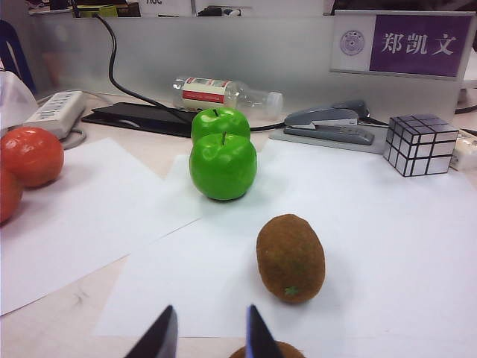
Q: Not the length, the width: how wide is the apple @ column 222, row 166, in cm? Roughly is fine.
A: 8 cm
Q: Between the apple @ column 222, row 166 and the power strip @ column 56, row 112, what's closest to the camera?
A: the apple
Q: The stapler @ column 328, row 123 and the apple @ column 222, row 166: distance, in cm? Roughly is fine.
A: 23 cm
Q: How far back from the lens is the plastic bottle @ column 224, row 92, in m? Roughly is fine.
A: 0.60 m
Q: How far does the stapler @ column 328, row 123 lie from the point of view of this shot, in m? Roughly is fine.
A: 0.52 m
